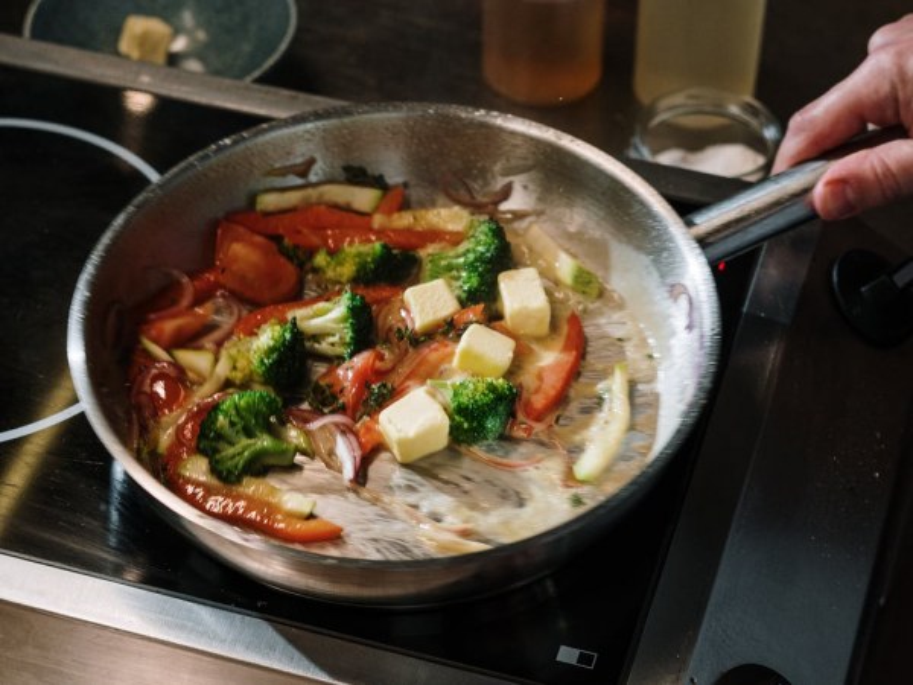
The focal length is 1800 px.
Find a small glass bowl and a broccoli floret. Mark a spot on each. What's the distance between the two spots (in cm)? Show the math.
Small glass bowl: pixel (708, 133), depth ≈ 93.0 cm
Broccoli floret: pixel (365, 264), depth ≈ 80.1 cm
Gap across the image ≈ 18.6 cm
Depth gap = 93.0 - 80.1 = 12.9 cm
Distance = √(gap across the image² + depth gap²) = √(18.6² + 12.9²) = 22.6 cm
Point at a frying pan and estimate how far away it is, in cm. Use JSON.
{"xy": [420, 159], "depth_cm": 83.5}
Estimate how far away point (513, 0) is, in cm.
91.7
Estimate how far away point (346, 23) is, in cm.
104.2
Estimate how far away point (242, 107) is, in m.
0.891
